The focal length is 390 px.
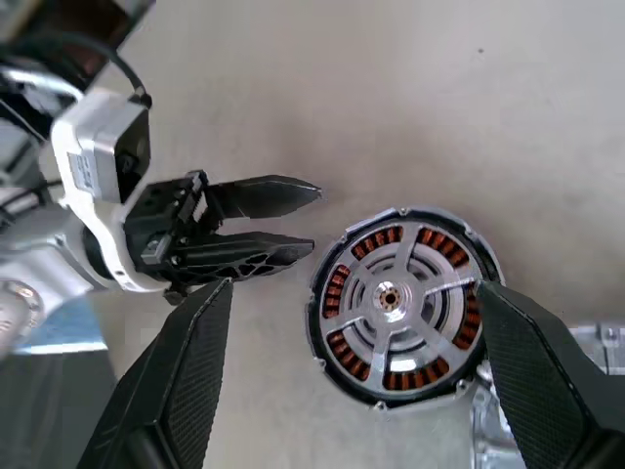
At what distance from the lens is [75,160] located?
171 millimetres

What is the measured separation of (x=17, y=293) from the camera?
210mm

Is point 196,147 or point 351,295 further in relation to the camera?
point 196,147

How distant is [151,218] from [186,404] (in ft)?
0.490

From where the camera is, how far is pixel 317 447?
0.588ft

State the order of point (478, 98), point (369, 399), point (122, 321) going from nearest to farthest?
point (369, 399), point (478, 98), point (122, 321)

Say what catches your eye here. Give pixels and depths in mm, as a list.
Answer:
- spoked rotor (395, 298): 161 mm

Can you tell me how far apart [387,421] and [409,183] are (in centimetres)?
11.7

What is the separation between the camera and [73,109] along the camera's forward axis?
0.174 metres

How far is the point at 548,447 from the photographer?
6.9cm

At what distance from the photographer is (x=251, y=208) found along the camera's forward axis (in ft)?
0.789

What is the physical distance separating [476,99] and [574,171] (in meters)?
0.067

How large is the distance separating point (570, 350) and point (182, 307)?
0.259 ft

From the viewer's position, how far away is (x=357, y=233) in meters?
0.181

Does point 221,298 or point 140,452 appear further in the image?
point 221,298

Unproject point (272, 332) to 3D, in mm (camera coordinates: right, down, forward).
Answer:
(-20, 57, 220)

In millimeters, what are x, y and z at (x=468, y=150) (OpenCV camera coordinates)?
(82, -42, 194)

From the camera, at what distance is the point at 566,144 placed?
169 mm
